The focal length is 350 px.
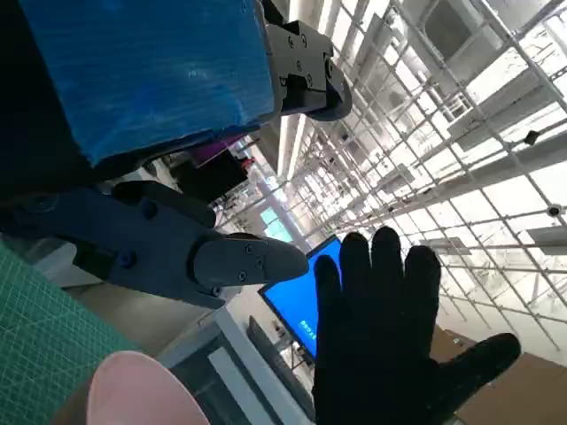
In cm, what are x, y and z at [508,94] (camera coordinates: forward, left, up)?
(255.5, -168.3, 89.6)

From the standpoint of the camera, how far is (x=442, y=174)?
3808 mm

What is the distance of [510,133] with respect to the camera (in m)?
2.764

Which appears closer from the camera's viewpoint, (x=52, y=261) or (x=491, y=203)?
(x=52, y=261)

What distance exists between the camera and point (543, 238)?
3.001m

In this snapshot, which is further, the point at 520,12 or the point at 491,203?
the point at 491,203

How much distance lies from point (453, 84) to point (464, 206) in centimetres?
145.9

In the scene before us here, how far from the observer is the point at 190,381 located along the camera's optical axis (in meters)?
1.047

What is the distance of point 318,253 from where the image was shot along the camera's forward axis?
1.241m

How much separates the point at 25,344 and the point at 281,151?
4.805 m

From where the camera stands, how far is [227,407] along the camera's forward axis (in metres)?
1.035

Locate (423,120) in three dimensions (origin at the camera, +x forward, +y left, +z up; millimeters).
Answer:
(3546, -1442, 963)

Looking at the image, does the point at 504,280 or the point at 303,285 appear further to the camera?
the point at 504,280

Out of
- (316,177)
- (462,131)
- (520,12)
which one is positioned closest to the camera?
(520,12)

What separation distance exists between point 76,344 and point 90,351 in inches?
0.96

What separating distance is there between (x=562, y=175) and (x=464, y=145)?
85.7 centimetres

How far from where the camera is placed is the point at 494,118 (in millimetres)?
2779

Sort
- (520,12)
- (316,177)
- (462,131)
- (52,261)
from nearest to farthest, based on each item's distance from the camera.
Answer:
(52,261) → (520,12) → (462,131) → (316,177)

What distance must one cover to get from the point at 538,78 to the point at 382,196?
298.9cm

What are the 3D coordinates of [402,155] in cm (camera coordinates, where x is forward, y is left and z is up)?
(427.2, -148.1, 73.2)

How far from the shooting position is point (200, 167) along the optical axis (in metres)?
1.858

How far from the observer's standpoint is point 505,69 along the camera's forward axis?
8.189 ft

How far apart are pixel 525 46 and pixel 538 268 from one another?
206.0 centimetres
